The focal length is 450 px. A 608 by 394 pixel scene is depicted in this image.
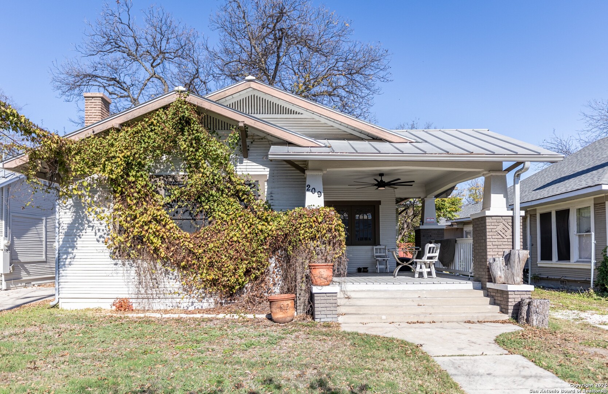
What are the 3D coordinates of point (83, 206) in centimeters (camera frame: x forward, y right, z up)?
(938, -463, -20)

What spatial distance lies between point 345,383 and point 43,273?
14290 millimetres

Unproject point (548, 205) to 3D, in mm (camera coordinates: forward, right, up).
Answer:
(13781, 7542, -253)

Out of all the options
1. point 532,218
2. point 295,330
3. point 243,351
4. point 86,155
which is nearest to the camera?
point 243,351

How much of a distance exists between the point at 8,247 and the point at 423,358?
13.1 m

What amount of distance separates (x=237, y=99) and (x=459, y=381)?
8432mm

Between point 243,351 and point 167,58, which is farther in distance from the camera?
point 167,58

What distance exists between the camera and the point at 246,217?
8789 millimetres

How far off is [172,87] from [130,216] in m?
17.1

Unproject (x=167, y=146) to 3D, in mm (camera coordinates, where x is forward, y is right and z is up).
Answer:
(9172, -2807, 1028)

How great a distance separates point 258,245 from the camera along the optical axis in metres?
8.67

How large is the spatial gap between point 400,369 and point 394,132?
6.29 metres

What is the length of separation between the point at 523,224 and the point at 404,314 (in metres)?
9.48

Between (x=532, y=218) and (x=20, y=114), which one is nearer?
(x=20, y=114)

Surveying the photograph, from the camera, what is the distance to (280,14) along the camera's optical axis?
22.9 meters

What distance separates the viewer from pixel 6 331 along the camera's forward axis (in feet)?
23.2

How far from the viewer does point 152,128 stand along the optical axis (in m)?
9.06

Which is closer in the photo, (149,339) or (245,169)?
(149,339)

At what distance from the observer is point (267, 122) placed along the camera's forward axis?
891 centimetres

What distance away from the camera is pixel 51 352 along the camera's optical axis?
18.9 ft

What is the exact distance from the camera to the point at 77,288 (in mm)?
9242

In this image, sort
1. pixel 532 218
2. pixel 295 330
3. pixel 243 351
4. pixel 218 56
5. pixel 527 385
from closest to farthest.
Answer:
pixel 527 385
pixel 243 351
pixel 295 330
pixel 532 218
pixel 218 56

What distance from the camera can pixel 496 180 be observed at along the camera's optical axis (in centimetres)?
894
